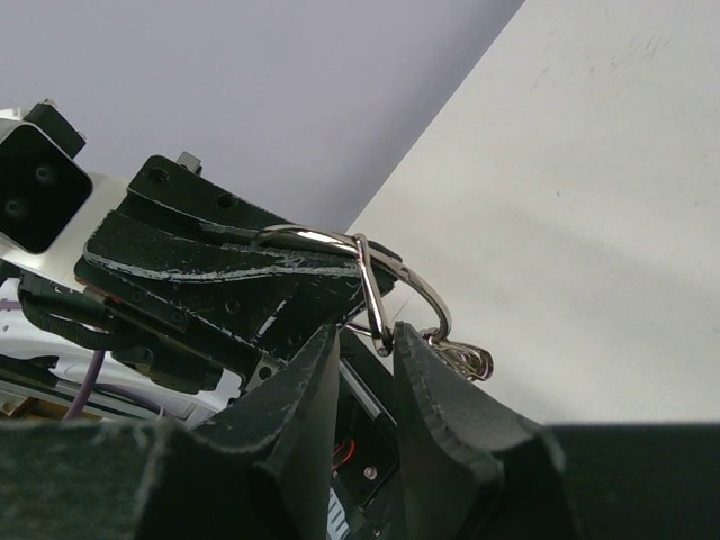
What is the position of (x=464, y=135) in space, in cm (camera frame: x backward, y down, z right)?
(-67.9, -18.9, 14.6)

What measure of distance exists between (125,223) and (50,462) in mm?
184

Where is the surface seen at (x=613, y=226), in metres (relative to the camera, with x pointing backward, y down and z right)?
(-0.455, -0.041, 0.241)

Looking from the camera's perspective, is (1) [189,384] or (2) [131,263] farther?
(1) [189,384]

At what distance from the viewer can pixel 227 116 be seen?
0.65m

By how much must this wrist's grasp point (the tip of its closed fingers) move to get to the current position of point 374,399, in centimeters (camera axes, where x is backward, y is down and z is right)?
(-40.6, 13.0, 1.5)

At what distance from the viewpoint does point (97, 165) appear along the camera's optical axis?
0.62 metres

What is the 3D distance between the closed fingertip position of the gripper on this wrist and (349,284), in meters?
0.03

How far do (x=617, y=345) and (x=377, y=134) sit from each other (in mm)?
468

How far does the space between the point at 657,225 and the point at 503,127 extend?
262 mm

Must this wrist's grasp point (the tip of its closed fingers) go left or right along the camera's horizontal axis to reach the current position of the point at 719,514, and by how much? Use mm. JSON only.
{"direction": "right", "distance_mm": 20}

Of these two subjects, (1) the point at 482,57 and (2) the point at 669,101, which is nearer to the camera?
(2) the point at 669,101

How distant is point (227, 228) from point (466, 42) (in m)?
0.64

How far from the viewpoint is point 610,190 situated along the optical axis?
1.562ft

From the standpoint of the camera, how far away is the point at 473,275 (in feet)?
1.78

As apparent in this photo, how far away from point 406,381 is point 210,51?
1.992 ft

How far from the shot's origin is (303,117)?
682 millimetres

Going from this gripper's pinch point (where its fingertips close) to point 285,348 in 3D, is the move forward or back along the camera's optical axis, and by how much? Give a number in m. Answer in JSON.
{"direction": "forward", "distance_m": 0.066}

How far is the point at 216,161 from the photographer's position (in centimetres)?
67.3

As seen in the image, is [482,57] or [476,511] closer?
[476,511]

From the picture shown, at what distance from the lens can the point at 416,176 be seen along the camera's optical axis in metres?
0.71

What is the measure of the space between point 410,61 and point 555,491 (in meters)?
0.74

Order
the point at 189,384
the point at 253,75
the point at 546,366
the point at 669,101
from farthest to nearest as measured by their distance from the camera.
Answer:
the point at 253,75 → the point at 669,101 → the point at 546,366 → the point at 189,384

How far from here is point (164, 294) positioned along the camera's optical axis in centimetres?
20.1

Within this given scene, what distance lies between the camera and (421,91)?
0.72 metres

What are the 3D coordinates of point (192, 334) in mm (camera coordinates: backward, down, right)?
(-220, 29, -75)

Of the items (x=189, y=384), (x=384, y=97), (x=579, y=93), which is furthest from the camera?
(x=384, y=97)
